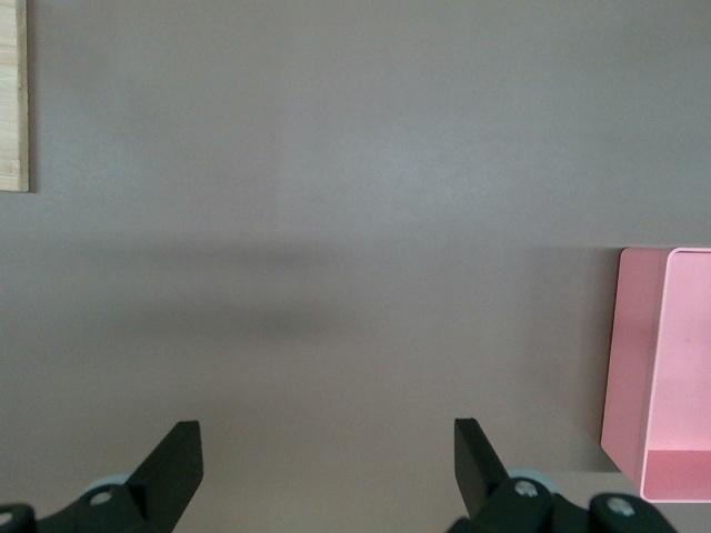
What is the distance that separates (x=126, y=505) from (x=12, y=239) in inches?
24.52

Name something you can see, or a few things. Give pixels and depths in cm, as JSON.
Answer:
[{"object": "bin", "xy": [654, 366], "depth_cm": 50.5}]

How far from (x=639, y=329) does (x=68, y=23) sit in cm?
81.2

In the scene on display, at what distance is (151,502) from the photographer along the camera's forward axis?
4.53 inches

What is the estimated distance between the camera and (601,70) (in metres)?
0.55

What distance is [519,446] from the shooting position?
62.2 centimetres

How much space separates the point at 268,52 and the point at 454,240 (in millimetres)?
342

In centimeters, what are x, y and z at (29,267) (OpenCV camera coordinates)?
(-44.1, -0.2, 57.1)

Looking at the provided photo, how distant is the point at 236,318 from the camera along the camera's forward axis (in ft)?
1.93

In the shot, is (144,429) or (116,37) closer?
(116,37)

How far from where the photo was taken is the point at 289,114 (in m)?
0.55

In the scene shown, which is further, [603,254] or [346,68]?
[603,254]

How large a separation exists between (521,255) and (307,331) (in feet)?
1.02

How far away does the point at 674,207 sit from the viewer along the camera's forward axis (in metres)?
0.58

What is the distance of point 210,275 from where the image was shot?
578mm

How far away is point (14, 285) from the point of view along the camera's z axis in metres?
0.57

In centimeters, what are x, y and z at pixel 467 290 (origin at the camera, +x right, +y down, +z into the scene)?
(14.9, 3.0, 58.9)
